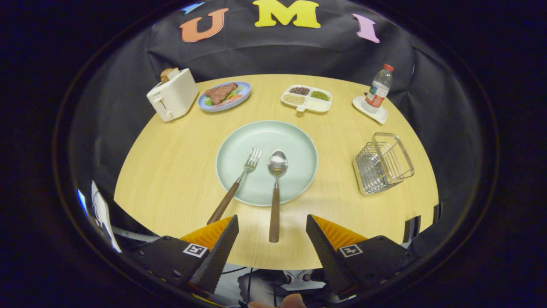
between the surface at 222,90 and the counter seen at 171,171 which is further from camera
The surface at 222,90.
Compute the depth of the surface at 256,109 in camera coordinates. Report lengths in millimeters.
399 millimeters.
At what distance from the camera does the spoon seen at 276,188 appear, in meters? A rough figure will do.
0.24 meters.
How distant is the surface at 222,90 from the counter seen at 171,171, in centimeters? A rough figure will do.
36 centimeters.
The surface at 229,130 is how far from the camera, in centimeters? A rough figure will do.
35 centimeters.
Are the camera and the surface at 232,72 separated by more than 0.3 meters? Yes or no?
Yes.
